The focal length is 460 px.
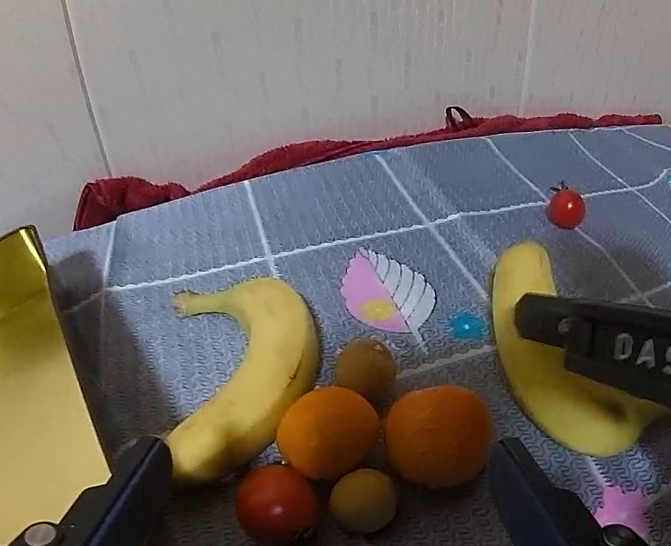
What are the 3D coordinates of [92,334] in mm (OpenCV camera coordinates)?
(-138, 33, 229)

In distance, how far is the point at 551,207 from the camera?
11.37 inches

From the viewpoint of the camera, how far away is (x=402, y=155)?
35.6 centimetres

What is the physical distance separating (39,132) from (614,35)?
0.57 metres

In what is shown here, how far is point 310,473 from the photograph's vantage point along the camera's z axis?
151 mm

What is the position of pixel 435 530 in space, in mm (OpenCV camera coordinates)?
(38, 96, 149)

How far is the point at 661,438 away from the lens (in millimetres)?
164

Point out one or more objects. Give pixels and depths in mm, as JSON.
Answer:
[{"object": "red tomato", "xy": [277, 502], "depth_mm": 138}, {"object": "brown fuzzy kiwi", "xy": [365, 367], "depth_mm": 186}, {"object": "small yellow-green round fruit", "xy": [363, 500], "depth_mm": 142}]

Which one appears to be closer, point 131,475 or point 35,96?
point 131,475

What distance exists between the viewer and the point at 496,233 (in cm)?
28.5

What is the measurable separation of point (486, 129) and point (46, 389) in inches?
15.84

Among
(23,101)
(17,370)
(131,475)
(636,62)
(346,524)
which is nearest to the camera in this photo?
(131,475)

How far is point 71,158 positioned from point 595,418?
383mm

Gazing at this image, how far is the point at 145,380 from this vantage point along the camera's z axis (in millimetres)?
207

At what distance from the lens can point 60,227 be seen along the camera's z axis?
1.114 feet

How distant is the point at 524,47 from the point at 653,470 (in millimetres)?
382

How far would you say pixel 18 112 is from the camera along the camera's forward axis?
27.0 centimetres

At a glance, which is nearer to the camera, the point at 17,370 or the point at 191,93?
the point at 17,370
